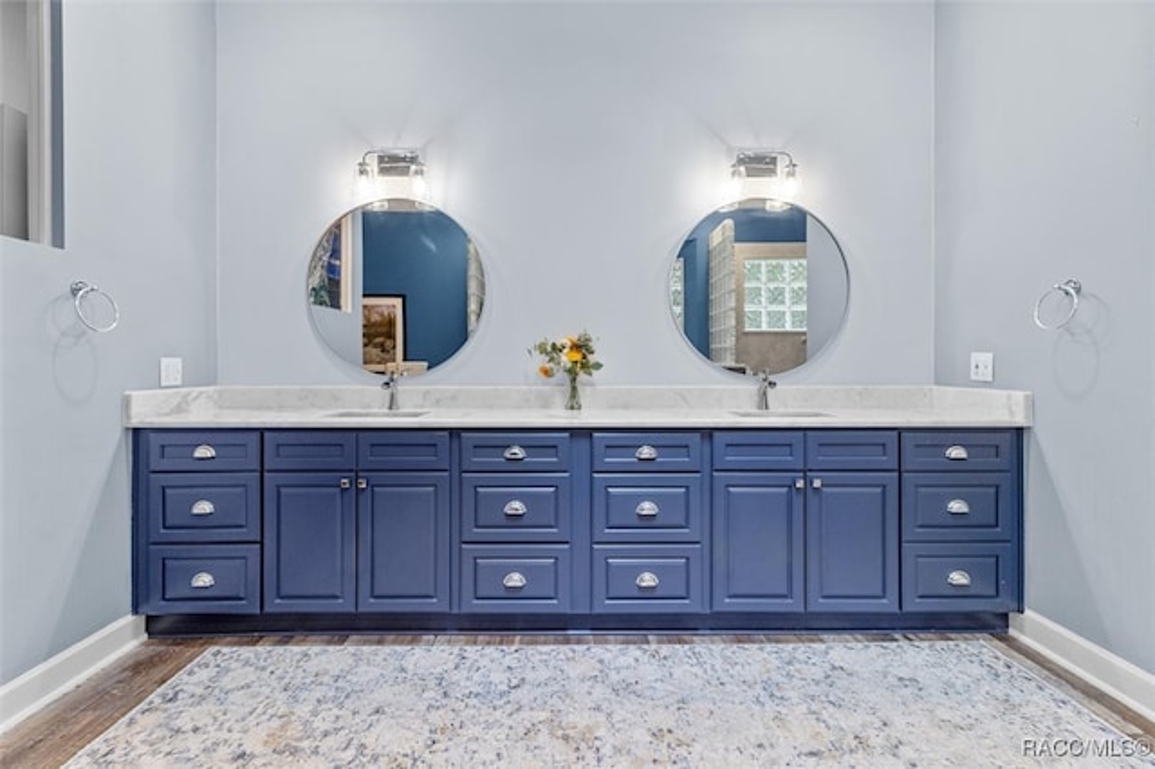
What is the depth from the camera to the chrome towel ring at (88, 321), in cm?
228.7
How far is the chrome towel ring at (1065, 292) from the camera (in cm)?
231.8
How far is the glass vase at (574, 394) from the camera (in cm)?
300.4
